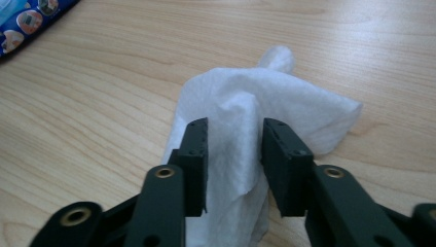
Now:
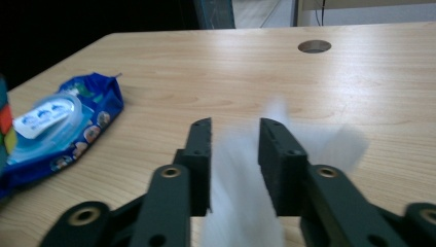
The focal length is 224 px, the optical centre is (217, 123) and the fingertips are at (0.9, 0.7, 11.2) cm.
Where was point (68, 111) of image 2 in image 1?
out of view
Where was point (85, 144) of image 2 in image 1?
[21, 35]
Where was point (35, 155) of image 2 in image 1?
out of view
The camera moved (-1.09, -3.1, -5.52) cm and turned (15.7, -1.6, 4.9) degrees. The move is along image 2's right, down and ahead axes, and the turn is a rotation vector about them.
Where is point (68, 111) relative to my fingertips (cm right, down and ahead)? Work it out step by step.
Same point in image 1: out of view, so can't triangulate
Estimated depth ≈ 28.7 cm
Right of the camera = (x − centre x) × depth ÷ focal length = (68 − 217) × 28.7 ÷ 224 = -19.1 cm
Down from the camera = (y − centre y) × depth ÷ focal length = (111 − 123) × 28.7 ÷ 224 = -1.5 cm
From the fingertips = (right, down, depth) − fingertips = (-19.1, -1.5, 28.7) − (0.9, 0.7, 11.2) = (-20.0, -2.2, 17.5) cm
Between the fingers? no
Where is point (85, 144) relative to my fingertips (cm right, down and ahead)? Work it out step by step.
Same point in image 1: (21, 35)
Lens distortion: small
Without the rotation = (21, 35) rotated by (-15.7, 1.6, -4.9) degrees = (38, 117)
Parallax in x = 38 − 85 = -47 px
Pixels from centre = 38 − 217 = -179 px
Depth = (focal length × move right − pixels from centre × move ahead) ÷ parallax = (224 × (-1.09) − (-179) × (-5.52)) ÷ (-47) = (-244.16 − 988.08) ÷ (-47) = -1232.24 ÷ (-47) = 26.2 cm
Right of the camera = (x − centre x) × depth ÷ focal length = (85 − 217) × 26.2 ÷ 224 = -15.4 cm
Down from the camera = (y − centre y) × depth ÷ focal length = (144 − 123) × 26.2 ÷ 224 = 2.5 cm
From the fingertips = (right, down, depth) − fingertips = (-15.4, 2.5, 26.2) − (0.9, 0.7, 11.2) = (-16.3, 1.8, 15.0) cm
Between the fingers? no
